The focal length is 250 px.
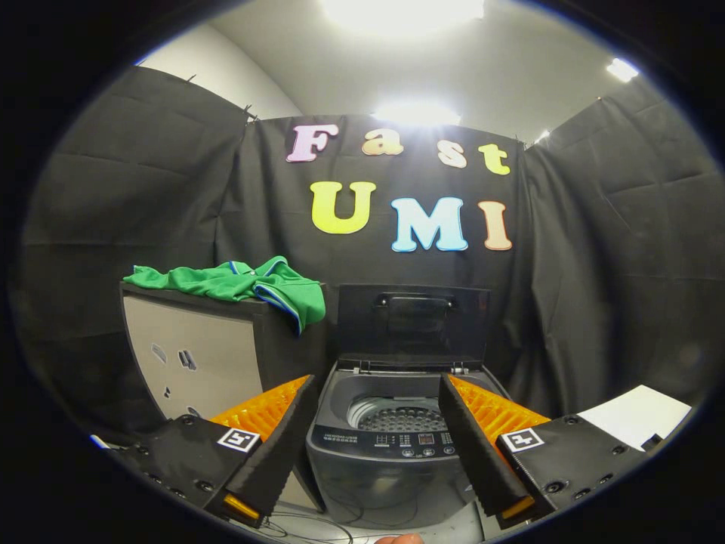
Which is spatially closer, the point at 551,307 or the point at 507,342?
the point at 551,307

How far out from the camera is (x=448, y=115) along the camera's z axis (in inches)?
84.72

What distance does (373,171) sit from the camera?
1.184 metres

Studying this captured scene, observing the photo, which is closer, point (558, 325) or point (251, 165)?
point (558, 325)

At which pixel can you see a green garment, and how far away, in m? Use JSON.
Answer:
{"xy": [237, 286], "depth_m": 0.306}

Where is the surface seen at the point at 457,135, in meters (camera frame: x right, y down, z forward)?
(0.540, -0.947, 1.186)

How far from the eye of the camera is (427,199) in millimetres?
1135

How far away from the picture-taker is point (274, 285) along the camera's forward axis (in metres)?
0.340

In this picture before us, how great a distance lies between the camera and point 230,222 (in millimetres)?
1054

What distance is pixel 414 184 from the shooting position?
3.774 feet

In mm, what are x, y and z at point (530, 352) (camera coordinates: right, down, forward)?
(839, 461, 973)

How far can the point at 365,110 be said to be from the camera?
2.274 meters

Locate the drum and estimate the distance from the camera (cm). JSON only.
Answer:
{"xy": [399, 416], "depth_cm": 48.0}

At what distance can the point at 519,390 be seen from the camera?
0.919 m

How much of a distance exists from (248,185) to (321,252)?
1.833 ft

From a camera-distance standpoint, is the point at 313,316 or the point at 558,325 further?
the point at 558,325

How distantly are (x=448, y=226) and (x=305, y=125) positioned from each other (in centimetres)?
105.5

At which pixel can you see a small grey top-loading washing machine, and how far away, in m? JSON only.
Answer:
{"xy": [393, 446], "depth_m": 0.284}

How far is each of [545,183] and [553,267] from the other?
57.8cm

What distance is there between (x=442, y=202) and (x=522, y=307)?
0.744 metres

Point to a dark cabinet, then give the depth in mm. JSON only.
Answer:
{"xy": [204, 356], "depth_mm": 282}
